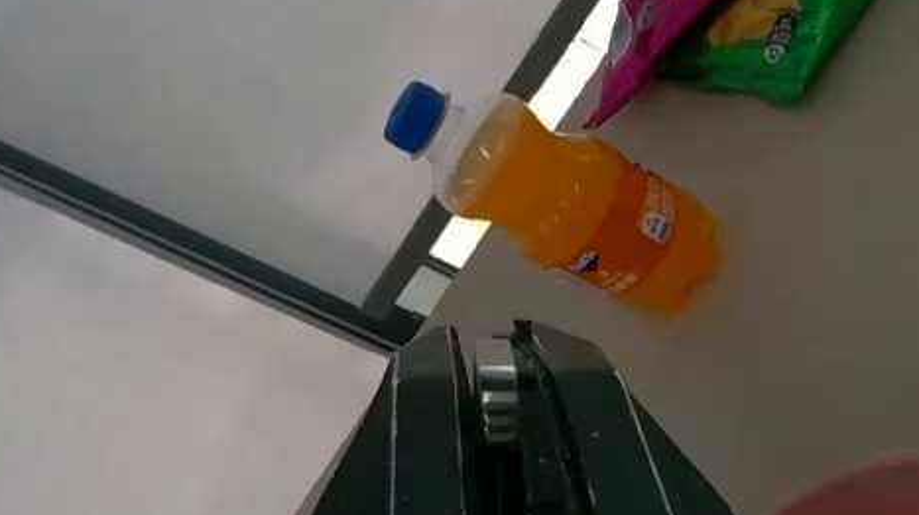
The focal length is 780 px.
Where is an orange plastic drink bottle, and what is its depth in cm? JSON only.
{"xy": [591, 217], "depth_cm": 32.7}
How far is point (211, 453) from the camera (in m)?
0.925
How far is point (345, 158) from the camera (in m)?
0.737
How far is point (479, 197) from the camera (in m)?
0.329
